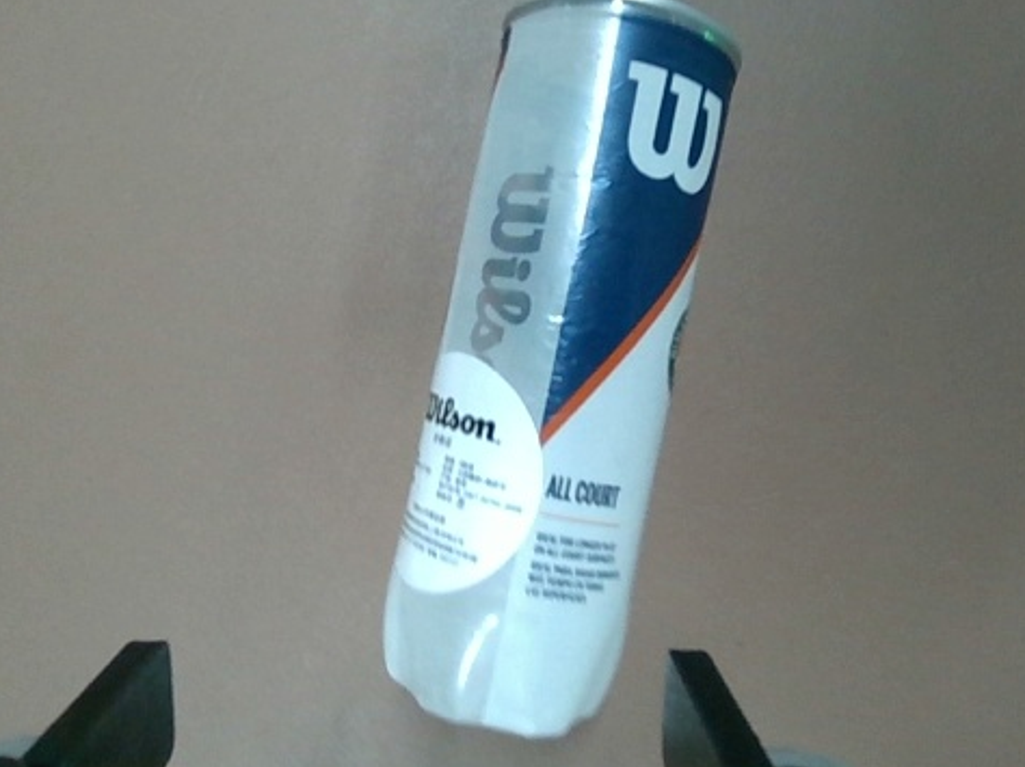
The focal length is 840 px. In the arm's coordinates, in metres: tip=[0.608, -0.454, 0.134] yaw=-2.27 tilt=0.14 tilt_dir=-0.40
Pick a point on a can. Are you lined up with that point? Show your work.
Can: at (504, 614)
Where the gripper would land: (446, 613)
Gap right in the picture ≈ 0.017 m
Gap up in the picture ≈ 0.000 m
Picture right, in the arm's axes = (cos(yaw), sin(yaw)) = (cos(-2.27), sin(-2.27)) = (-0.644, -0.765)
Picture up, in the arm's axes = (-sin(yaw), cos(yaw)) = (0.765, -0.644)
Move = gap right × picture right + gap up × picture up = 0.017 × (-0.644, -0.765) + 0.000 × (0.765, -0.644) = (-0.011, -0.013) m
New position = tip + move = (0.608, -0.454) + (-0.011, -0.013) = (0.597, -0.467) m
Length of the move = √((-0.011)² + (-0.013)²) = 0.017 m
Lined up (within 0.02 m)? 0.017 < 0.02, so yes
